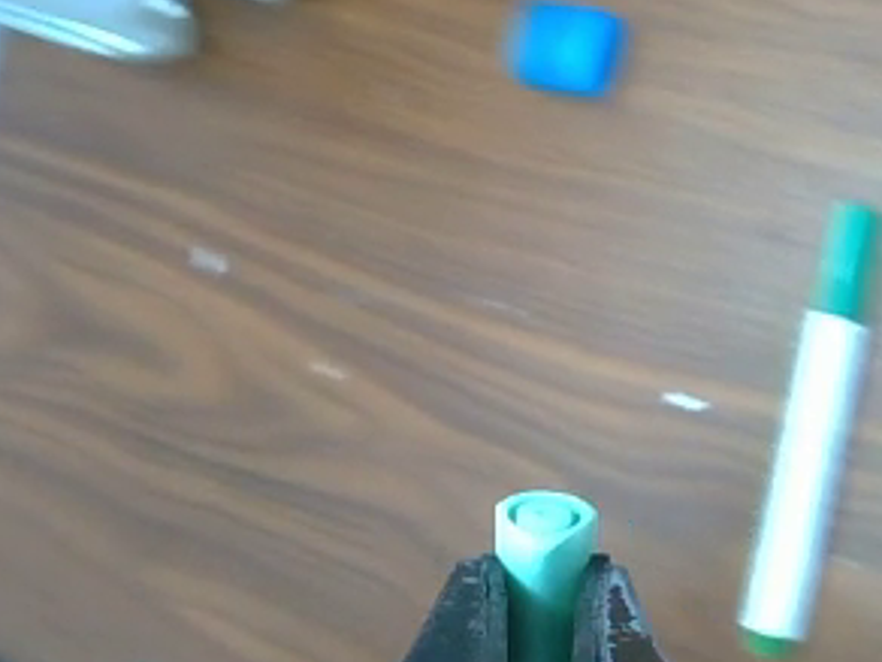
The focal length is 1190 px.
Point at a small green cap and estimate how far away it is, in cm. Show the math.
Pixel: (850, 255)
Edge pixels: (842, 315), (863, 205)
Size in the image = √((863 - 842)² + (315 - 205)²) = 112 px
True size ≈ 3.0 cm
Distance = focal length × true size / size in the image = 1190 × 3.0 / 112 = 31.9 cm
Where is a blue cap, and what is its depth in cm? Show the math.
Pixel: (563, 49)
Edge pixels: (555, 91), (573, 5)
Size in the image = √((573 - 555)² + (91 - 5)²) = 88 px
True size ≈ 2.7 cm
Distance = focal length × true size / size in the image = 1190 × 2.7 / 88 = 36.5 cm
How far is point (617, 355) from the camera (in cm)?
36.4
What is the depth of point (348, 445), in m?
0.429
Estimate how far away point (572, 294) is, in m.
0.376
